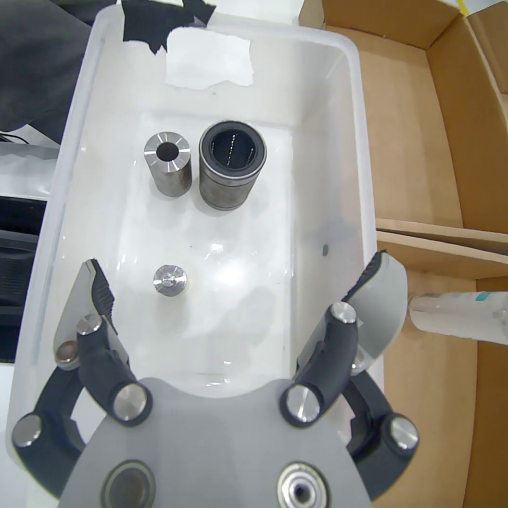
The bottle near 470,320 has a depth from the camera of 7 inches.
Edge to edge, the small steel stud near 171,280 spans 1 inch.
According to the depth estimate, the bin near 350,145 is 6 inches from the camera.
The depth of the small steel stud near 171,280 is 7 inches.
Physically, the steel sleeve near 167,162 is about 2 inches in length.
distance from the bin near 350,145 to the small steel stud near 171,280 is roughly 6 inches
